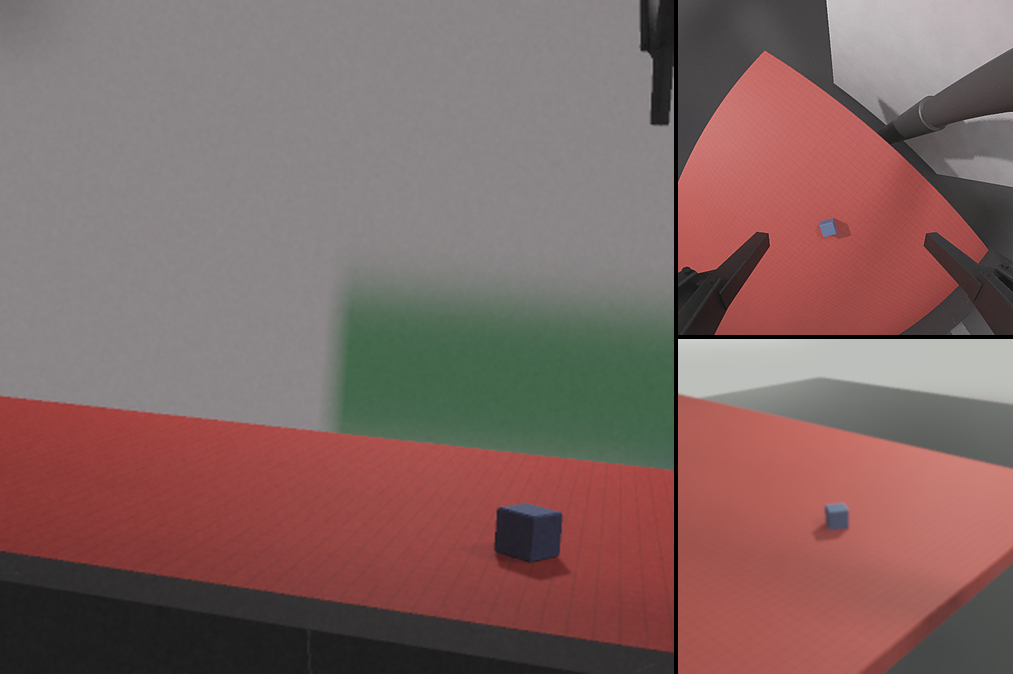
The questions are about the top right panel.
Fingertips to the block at <828, 227>, what's the distance (inches)? Leave out the unit.

11.5

